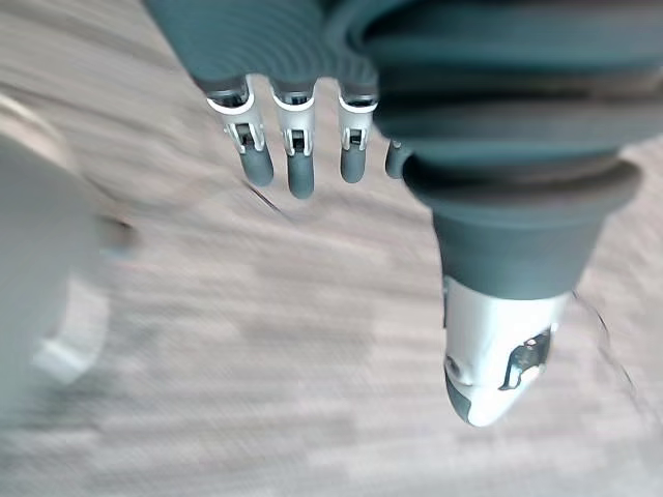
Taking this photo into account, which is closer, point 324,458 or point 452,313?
point 452,313

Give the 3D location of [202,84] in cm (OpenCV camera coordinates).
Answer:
(-3.5, -4.5, 8.2)

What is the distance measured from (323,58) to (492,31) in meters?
0.043

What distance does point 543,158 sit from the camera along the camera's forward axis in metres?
0.099

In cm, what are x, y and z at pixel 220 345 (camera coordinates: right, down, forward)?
(-21.7, 16.2, 57.6)

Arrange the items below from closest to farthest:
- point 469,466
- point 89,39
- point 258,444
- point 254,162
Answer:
point 254,162 → point 89,39 → point 258,444 → point 469,466

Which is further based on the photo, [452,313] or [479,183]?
[452,313]

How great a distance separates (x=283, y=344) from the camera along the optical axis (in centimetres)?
63.5

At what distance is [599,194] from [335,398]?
0.682 metres

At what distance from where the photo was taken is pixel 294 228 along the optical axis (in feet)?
2.099

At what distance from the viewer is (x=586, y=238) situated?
0.407 feet

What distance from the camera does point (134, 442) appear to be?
0.514 meters

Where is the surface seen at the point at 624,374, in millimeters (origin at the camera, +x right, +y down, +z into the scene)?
(1256, 516, 1373)

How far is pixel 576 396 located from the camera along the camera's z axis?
1.175 m

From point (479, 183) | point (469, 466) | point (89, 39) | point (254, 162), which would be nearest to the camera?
point (479, 183)

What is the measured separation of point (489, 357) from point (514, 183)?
0.111 m

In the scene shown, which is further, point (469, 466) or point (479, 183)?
point (469, 466)

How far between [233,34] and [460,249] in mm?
113

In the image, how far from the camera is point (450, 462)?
862mm

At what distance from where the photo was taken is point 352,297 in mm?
707

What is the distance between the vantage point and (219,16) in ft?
0.207

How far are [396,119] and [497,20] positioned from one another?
3.5cm

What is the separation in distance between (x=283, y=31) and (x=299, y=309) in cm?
60.8
